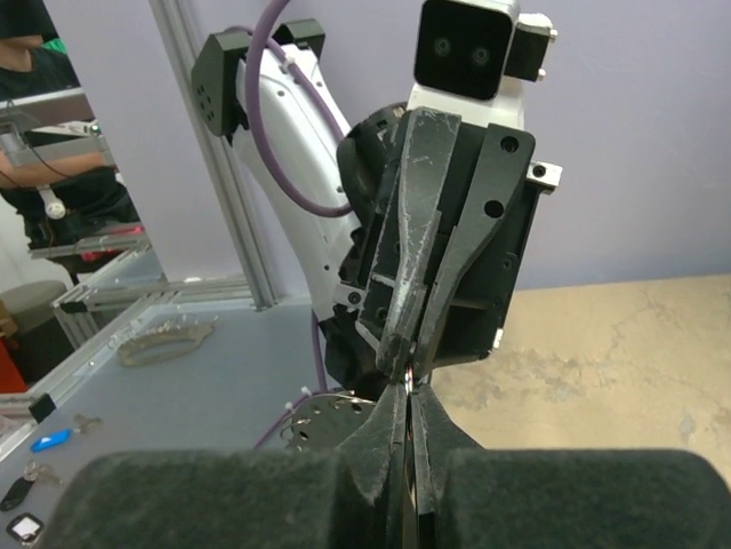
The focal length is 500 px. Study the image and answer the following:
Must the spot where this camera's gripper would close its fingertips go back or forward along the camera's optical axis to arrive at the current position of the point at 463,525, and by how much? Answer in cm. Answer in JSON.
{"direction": "back", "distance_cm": 11.2}

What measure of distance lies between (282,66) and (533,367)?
1.360ft

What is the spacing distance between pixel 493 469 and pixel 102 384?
821 mm

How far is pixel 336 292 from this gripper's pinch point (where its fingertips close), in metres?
0.305

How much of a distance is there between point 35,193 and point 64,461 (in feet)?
3.991

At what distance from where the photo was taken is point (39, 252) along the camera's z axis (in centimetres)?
159.9

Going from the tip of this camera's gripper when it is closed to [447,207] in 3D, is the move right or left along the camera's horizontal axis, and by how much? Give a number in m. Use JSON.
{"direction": "right", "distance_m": 0.019}

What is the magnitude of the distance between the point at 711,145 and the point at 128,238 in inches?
55.70

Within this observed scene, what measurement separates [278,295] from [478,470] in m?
0.838

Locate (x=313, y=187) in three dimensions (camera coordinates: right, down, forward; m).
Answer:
(-0.039, -0.068, 0.392)

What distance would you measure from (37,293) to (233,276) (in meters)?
1.970

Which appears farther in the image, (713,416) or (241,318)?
(241,318)

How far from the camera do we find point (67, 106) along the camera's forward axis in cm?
103.5

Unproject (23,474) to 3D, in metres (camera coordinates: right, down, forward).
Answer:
(-0.388, 0.228, 0.601)

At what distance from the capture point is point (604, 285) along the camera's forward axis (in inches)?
27.02

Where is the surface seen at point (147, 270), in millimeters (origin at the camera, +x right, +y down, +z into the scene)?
(-519, -9, 1250)

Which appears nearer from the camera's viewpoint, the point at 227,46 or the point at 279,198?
the point at 227,46

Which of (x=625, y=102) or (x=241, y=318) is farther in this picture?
(x=241, y=318)

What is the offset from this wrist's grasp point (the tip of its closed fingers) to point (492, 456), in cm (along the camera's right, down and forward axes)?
(-0.5, -1.5, -11.4)

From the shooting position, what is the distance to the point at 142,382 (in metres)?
0.724

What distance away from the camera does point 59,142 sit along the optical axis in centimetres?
111.5

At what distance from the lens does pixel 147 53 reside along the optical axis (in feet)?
2.736

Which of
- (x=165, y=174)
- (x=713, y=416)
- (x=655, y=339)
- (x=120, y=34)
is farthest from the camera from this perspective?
(x=165, y=174)

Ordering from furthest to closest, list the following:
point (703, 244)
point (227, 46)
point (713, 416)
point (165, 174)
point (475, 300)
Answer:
point (165, 174) > point (703, 244) > point (713, 416) > point (227, 46) > point (475, 300)

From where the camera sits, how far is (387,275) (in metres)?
0.210

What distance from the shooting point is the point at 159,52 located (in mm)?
830

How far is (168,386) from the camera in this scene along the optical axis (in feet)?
2.298
